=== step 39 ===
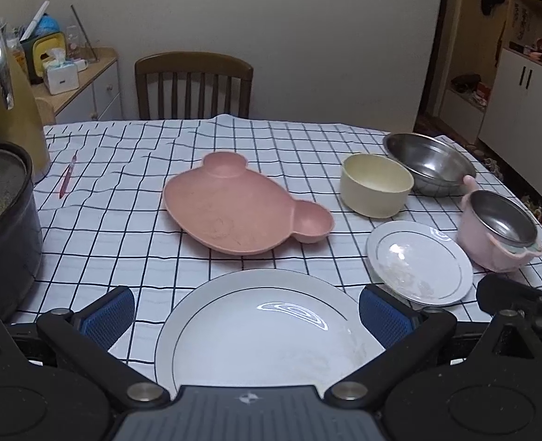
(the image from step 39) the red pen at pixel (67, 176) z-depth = 50.6 cm
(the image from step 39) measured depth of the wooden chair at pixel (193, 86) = 123.8 cm
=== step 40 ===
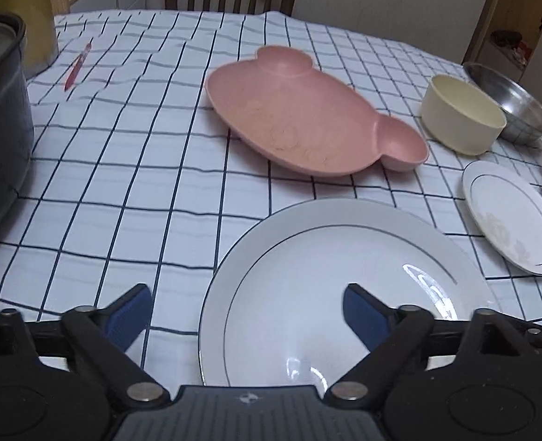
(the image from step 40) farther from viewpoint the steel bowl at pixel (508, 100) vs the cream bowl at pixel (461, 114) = the steel bowl
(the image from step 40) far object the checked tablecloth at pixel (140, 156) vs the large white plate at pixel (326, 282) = the checked tablecloth
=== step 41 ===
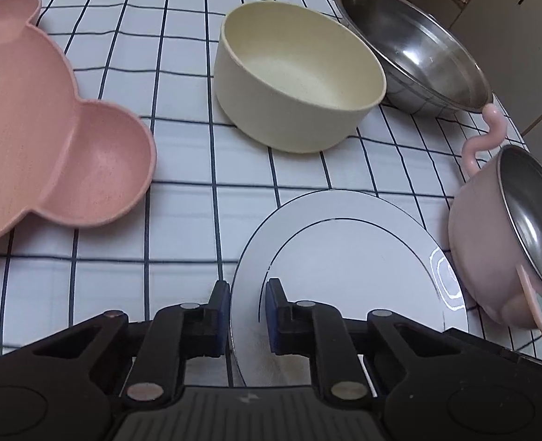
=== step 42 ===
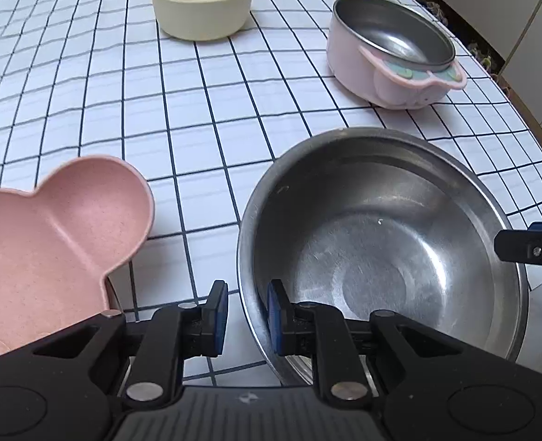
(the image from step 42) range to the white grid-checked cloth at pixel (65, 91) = 28.1 cm
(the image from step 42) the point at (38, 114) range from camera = 26.4 cm
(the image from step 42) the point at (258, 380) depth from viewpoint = 19.2 cm
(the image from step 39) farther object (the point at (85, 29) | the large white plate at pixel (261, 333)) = the point at (85, 29)
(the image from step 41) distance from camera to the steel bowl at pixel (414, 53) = 33.6 cm
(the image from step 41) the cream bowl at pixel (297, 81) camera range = 25.7 cm
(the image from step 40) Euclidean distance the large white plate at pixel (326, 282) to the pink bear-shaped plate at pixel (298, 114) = 20.2 cm
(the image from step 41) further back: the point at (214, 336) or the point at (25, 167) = the point at (25, 167)
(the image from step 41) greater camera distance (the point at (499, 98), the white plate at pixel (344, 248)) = the point at (499, 98)
